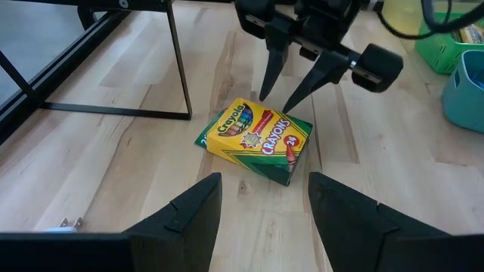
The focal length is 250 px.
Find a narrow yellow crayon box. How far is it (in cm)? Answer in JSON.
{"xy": [255, 136], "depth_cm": 26.0}
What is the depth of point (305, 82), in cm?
26.5
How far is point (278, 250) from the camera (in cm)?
20.8
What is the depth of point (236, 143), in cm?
25.2
